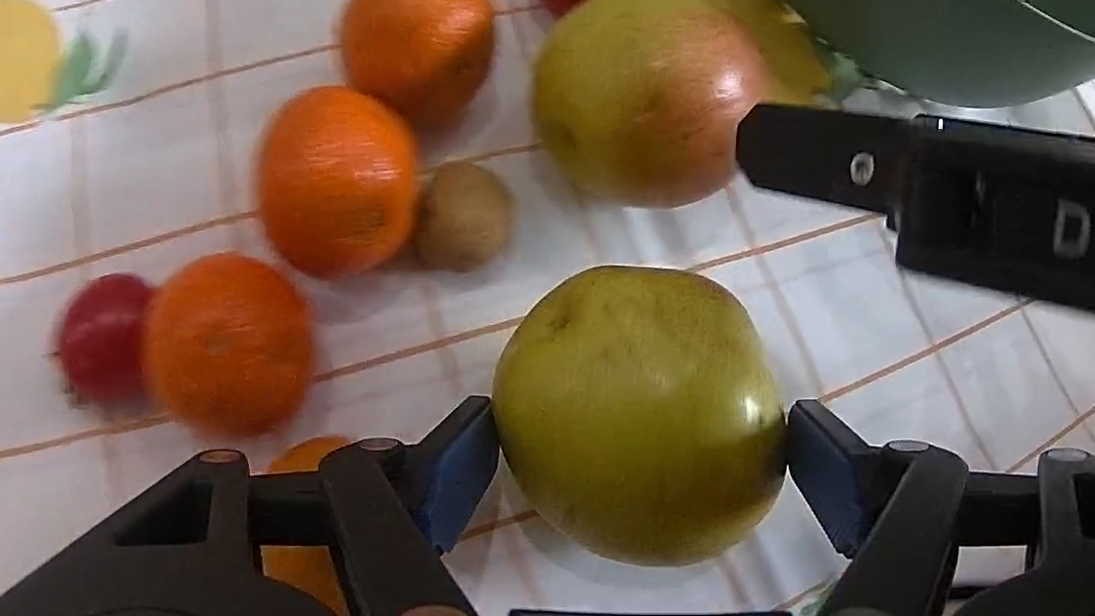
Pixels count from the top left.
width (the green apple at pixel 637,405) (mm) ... 54
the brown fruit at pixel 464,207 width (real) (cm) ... 2.3
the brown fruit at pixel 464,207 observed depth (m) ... 0.177
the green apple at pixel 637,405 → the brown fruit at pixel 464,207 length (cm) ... 8.0
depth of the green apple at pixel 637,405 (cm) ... 12.2
